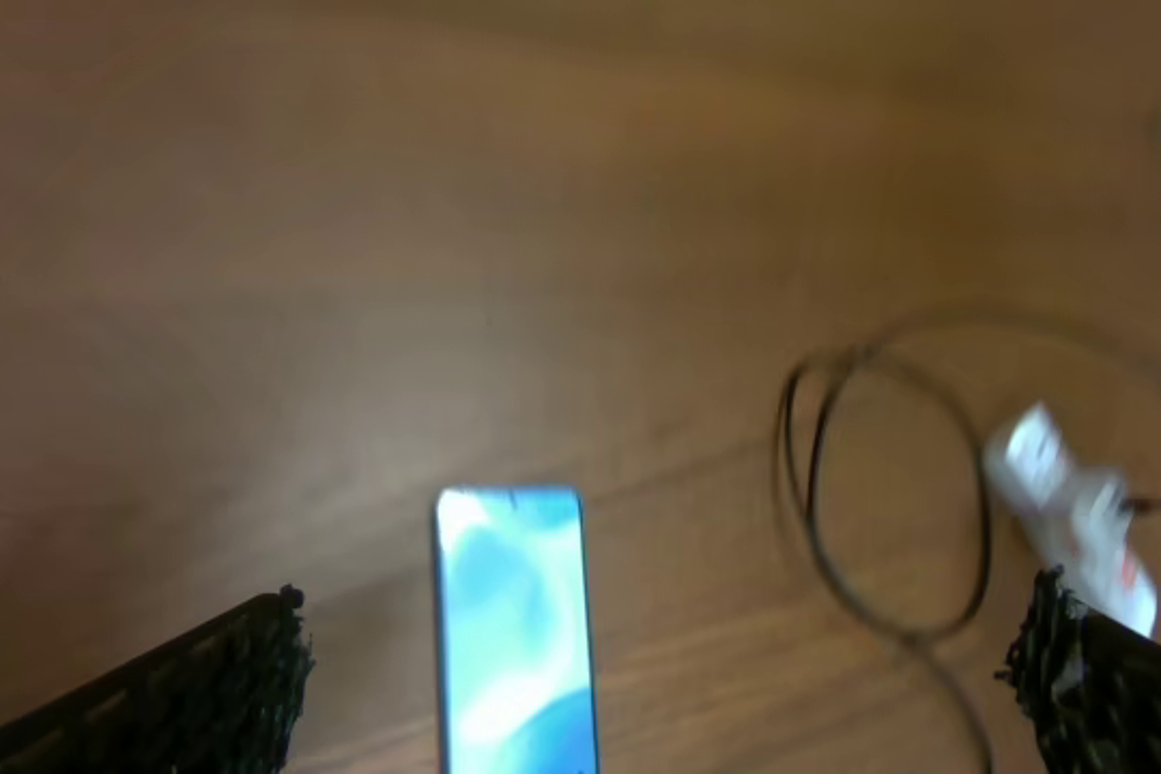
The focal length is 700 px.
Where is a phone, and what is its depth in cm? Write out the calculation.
Location: (519, 719)
Endpoints: (439, 633), (587, 628)
Size in the image = √((587 − 439)² + (633 − 628)²) = 148 px
True size ≈ 7.5 cm
Depth = focal length × true size ÷ size in the image = 700 × 7.5 ÷ 148 = 35.5 cm
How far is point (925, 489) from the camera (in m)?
0.51
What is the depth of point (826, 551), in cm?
45.5
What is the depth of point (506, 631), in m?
0.34
